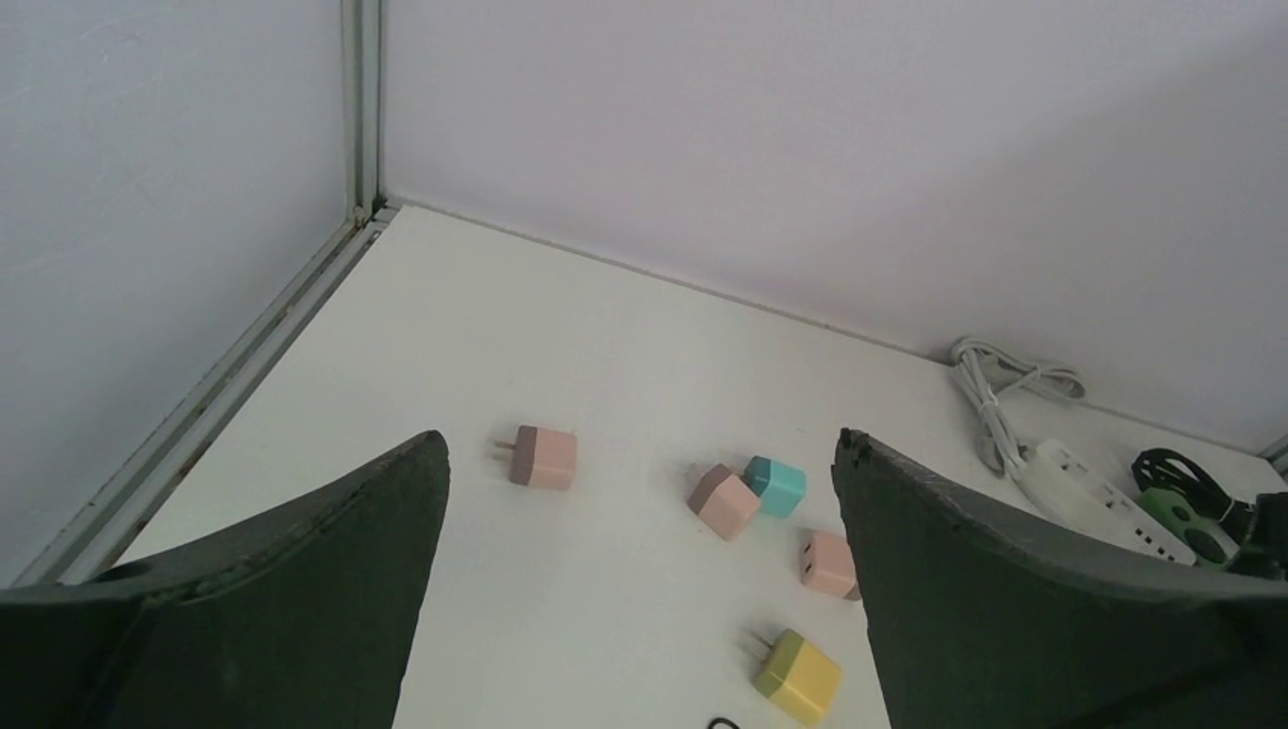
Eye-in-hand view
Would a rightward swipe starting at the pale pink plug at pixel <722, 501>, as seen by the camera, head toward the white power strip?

yes

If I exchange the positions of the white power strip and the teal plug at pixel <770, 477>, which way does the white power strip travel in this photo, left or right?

left

